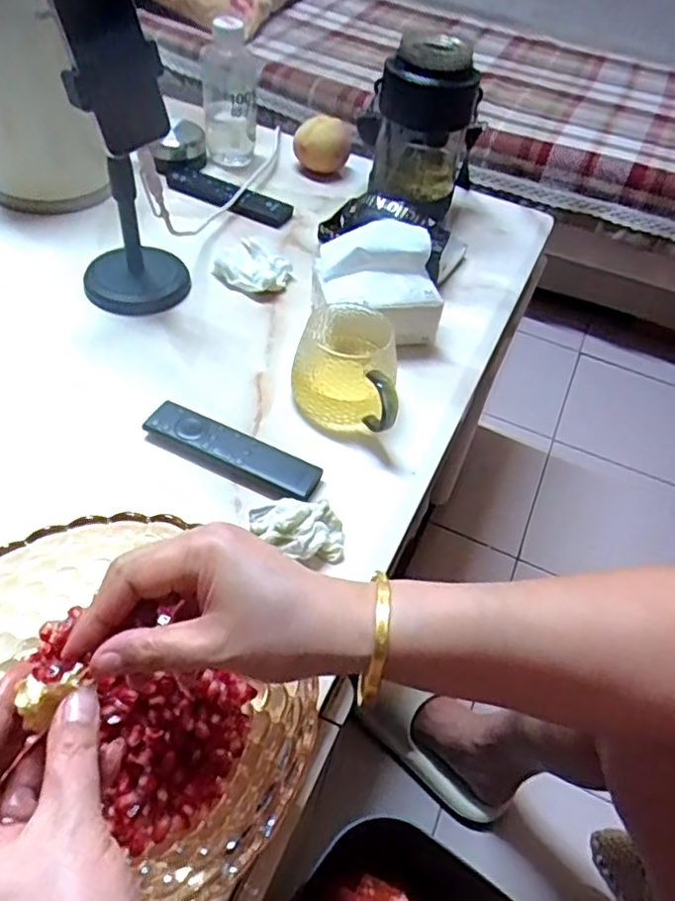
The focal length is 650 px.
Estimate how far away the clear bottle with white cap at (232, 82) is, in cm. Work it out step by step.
Edge pixels: (228, 15), (228, 168)
Actual size ~ 20.2 cm
Size in pixels = 168 - 15 = 153 px
Distance from the camera = focal length * actual size / size in pixels = 650 * 20.2 / 153 = 85.8 cm
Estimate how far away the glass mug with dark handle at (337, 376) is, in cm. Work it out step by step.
Edge pixels: (347, 304), (347, 432)
Actual size ~ 11.8 cm
Size in pixels = 432 - 304 = 128 px
Distance from the camera = focal length * actual size / size in pixels = 650 * 11.8 / 128 = 59.9 cm
